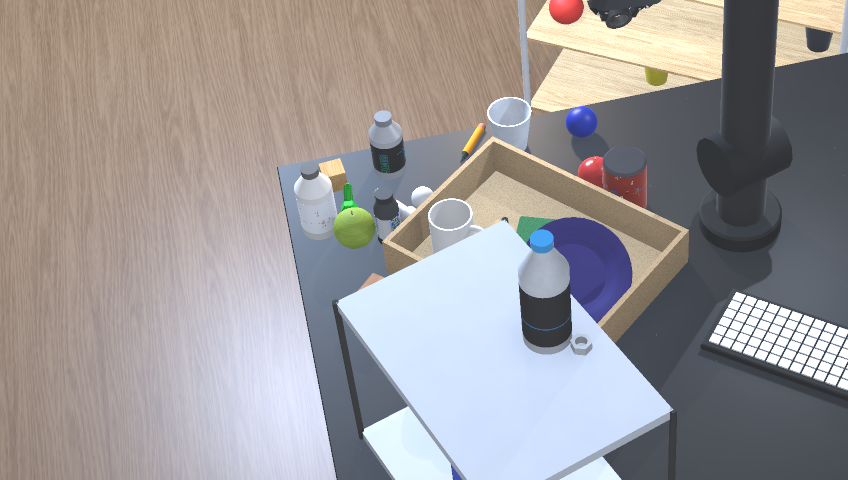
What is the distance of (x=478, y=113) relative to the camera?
4.147 m

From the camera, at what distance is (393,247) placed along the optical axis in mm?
2745

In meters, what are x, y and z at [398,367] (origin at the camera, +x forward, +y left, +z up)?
(2.259, 0.034, -0.172)

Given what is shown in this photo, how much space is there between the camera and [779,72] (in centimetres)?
305.8

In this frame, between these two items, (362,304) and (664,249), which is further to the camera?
(664,249)

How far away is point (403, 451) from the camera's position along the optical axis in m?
2.535

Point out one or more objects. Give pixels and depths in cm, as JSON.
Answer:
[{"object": "cup", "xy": [510, 121], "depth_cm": 298.8}, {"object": "bolt", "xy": [348, 197], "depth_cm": 291.2}]

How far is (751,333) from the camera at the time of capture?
2.628 m

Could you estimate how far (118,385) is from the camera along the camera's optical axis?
3658 mm

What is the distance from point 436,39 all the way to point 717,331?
1.891 metres

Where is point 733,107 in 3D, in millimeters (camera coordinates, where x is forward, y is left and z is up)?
(2581, -476, 204)

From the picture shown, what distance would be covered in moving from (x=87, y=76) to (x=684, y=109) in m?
1.929

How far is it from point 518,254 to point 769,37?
505 millimetres

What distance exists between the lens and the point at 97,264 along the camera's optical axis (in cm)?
391.3

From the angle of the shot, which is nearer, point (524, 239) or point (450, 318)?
point (450, 318)

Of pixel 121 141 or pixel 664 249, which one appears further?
pixel 121 141

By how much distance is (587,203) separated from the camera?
2.831 meters

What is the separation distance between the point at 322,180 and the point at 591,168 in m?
0.458
